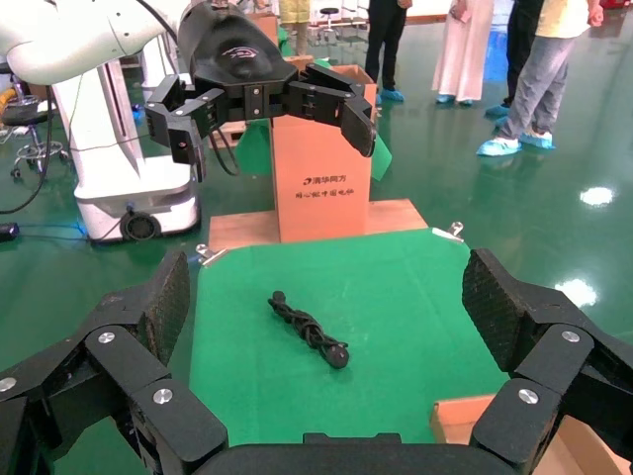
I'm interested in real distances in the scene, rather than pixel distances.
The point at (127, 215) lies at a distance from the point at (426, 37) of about 16.8 feet.
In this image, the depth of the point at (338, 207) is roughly 6.2 feet.
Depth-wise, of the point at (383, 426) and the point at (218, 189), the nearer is the point at (383, 426).
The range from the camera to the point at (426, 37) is 19.1 feet.
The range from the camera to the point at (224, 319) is 2.6 feet.
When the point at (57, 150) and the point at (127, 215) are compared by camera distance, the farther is the point at (57, 150).
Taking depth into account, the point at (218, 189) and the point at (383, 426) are 7.3 feet apart.
